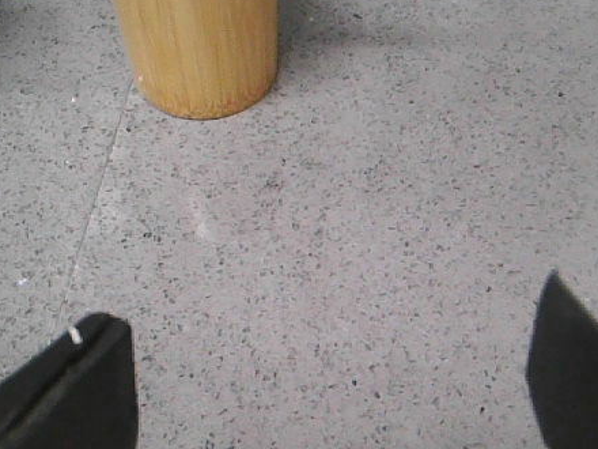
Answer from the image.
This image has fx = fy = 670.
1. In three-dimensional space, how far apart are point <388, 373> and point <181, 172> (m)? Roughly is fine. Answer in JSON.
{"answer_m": 0.14}
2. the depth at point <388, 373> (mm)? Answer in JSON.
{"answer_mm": 280}
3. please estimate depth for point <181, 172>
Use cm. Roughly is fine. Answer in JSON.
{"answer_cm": 33}
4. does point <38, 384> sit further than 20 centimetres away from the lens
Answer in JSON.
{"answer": false}
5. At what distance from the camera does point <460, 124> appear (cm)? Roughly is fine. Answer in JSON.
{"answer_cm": 35}
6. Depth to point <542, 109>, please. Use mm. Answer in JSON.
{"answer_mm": 357}
